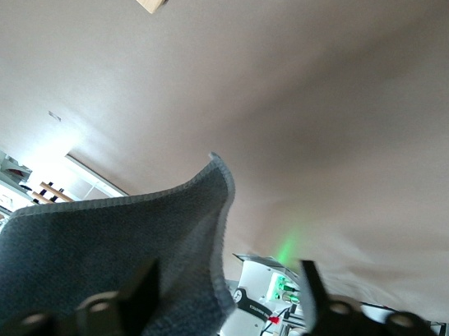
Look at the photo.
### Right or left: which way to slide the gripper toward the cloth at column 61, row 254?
left

